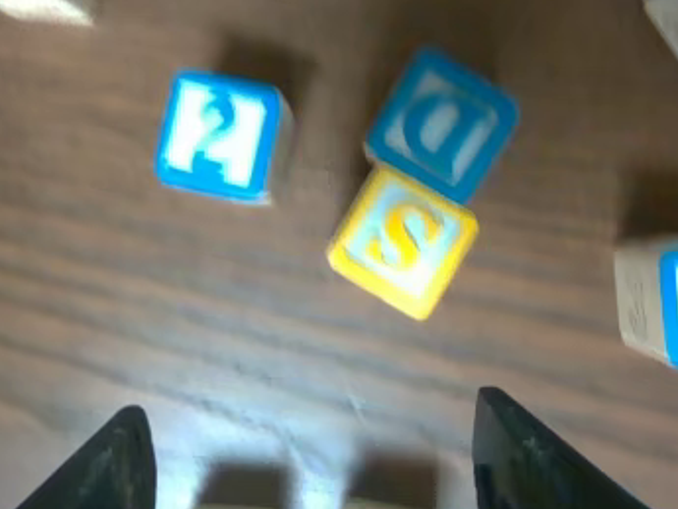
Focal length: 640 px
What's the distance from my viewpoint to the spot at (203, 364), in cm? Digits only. 20.2
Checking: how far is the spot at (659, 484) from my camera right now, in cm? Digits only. 20.0
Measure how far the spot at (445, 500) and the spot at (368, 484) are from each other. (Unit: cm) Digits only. 2.4
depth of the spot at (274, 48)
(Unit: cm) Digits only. 19.4
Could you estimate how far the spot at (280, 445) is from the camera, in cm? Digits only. 20.3
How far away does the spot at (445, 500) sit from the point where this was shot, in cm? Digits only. 20.3
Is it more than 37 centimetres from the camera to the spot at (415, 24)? no
